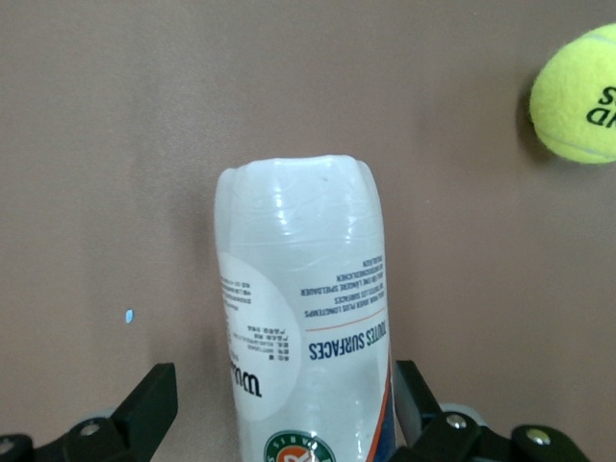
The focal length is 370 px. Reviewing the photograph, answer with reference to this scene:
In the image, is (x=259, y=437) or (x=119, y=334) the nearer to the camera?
(x=259, y=437)

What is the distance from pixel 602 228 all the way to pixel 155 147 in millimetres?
274

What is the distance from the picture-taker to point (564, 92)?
0.18 m

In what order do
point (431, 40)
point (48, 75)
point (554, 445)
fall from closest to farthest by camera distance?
point (554, 445) → point (48, 75) → point (431, 40)

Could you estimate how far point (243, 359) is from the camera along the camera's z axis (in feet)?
0.48

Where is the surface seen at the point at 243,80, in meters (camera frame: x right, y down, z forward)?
(-0.036, -0.081, 0.197)

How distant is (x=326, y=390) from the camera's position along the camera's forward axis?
0.14 metres

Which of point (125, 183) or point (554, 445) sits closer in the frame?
point (554, 445)

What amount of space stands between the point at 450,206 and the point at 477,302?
0.06m

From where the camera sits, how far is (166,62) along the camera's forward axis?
0.625 ft

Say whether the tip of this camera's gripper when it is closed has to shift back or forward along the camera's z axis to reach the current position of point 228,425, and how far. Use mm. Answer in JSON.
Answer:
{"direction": "forward", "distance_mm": 44}

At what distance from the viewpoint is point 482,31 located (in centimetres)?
21.6

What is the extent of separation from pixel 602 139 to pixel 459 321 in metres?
0.12

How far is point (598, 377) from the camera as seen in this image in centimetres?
24.3

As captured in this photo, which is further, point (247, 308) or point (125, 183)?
point (125, 183)

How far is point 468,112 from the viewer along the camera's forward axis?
0.22 meters

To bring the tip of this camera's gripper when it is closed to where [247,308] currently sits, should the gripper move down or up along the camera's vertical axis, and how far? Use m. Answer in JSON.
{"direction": "up", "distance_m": 0.031}

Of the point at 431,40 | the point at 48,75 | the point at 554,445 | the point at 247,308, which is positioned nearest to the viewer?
the point at 554,445

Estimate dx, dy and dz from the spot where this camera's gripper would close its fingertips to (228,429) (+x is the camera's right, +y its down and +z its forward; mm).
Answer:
(-35, 51, 44)

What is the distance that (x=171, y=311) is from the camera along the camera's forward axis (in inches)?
7.82

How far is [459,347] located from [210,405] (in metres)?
0.15

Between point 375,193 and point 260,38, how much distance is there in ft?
0.36

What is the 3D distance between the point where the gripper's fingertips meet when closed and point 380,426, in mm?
46

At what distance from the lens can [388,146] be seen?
0.21m

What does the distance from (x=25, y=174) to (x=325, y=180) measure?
15.5cm

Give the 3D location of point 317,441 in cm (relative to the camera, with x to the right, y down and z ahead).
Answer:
(0.3, 7.9, 14.0)

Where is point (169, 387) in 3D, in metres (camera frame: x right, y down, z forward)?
(-0.054, 0.060, 0.143)
